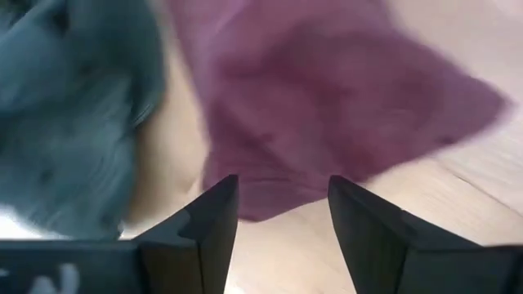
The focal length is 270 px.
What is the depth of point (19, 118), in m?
0.188
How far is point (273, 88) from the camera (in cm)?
19.5
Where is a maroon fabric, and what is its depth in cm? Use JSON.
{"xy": [333, 99], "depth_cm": 18.8}
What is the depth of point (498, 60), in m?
0.163
